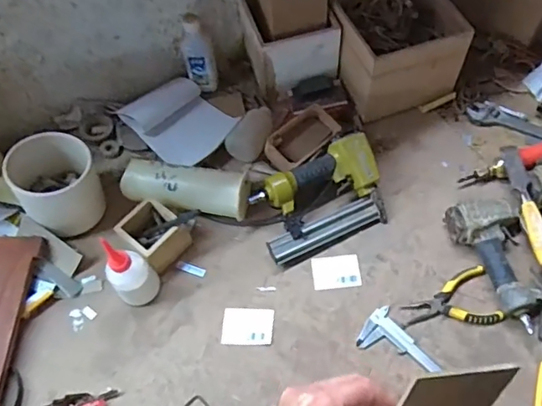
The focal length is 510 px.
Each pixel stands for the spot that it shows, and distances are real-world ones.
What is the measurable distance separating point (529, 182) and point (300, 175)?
41.8cm

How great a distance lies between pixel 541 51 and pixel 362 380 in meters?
1.06

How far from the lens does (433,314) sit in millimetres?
804

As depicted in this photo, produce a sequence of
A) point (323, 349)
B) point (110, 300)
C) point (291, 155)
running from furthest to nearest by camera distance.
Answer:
point (291, 155) > point (110, 300) > point (323, 349)

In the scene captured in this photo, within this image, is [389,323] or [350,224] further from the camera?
[350,224]

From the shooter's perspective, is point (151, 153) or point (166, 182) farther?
point (151, 153)

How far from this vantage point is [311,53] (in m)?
1.01

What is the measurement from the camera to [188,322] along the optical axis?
0.83 metres

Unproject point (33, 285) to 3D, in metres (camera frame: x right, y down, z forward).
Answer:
(-0.383, 0.134, 0.866)

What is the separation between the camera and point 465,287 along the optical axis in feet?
2.74

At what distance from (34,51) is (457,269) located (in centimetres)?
86.4

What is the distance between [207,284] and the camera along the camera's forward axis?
0.86m

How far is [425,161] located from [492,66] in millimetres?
336

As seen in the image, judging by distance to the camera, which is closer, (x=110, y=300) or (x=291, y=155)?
(x=110, y=300)

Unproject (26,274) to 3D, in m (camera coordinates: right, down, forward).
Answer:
(-0.397, 0.118, 0.871)

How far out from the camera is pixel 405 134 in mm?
1050

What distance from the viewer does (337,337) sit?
2.608 ft

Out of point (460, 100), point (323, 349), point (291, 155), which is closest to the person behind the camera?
point (323, 349)

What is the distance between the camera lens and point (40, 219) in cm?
90.1

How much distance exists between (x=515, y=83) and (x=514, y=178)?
33.3 cm

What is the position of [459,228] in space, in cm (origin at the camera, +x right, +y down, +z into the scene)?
(32.3, 4.3, 84.6)

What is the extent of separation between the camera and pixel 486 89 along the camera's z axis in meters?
1.10

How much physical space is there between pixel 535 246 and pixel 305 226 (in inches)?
15.25
